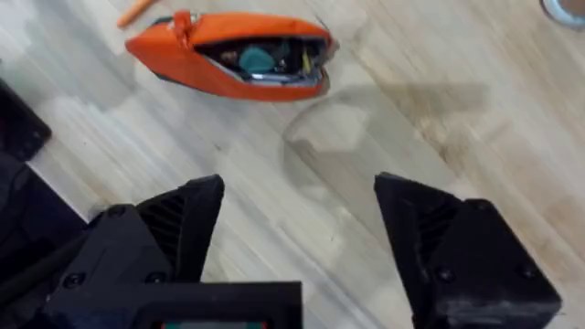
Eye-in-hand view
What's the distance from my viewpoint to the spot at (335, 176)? 17.6 in
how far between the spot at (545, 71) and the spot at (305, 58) 11.1 in
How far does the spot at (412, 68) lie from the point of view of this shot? 16.1 in
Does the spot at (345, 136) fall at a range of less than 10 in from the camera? No
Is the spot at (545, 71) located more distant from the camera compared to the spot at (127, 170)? No
